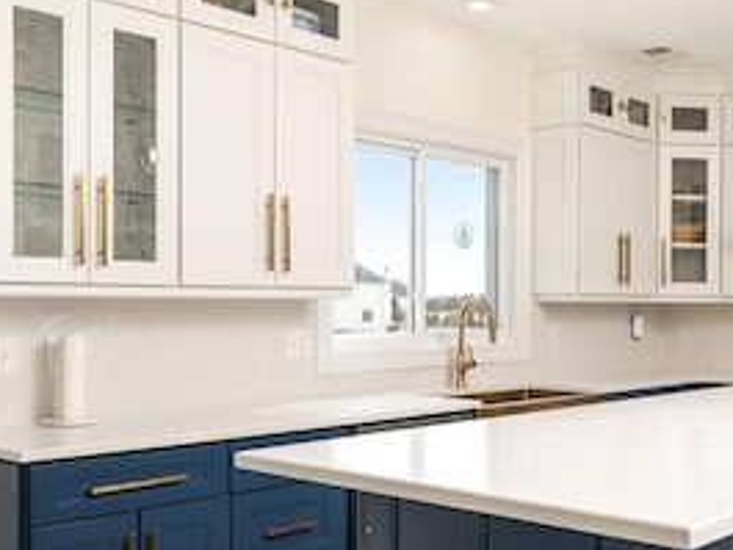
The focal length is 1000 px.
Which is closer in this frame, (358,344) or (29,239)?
(29,239)

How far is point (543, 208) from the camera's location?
16.8 feet

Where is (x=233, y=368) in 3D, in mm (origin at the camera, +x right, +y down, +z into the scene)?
(-487, 362, 3985)

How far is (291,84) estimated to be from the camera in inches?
150

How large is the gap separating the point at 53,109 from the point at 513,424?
1717 millimetres

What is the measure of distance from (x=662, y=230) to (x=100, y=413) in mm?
3237

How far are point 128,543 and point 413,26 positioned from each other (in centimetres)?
264

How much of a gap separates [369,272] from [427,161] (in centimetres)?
63

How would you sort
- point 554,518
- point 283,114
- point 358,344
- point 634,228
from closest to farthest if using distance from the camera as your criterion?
point 554,518 < point 283,114 < point 358,344 < point 634,228

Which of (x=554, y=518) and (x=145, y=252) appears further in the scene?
(x=145, y=252)

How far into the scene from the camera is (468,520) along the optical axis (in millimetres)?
1915

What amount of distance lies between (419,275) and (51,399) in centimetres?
186

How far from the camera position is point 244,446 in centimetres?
327

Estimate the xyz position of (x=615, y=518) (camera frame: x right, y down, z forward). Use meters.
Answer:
(0.35, 0.35, 1.38)

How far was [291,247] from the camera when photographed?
12.5 feet

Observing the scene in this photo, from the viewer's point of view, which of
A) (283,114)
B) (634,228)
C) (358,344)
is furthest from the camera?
(634,228)

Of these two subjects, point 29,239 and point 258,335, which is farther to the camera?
point 258,335

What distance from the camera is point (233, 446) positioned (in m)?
3.25

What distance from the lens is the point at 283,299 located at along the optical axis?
157 inches

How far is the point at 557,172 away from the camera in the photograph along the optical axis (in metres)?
5.09

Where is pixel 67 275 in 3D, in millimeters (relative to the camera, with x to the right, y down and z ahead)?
(-870, 4, 3234)

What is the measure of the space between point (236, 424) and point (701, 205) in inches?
129

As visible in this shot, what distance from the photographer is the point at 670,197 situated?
5.51 metres
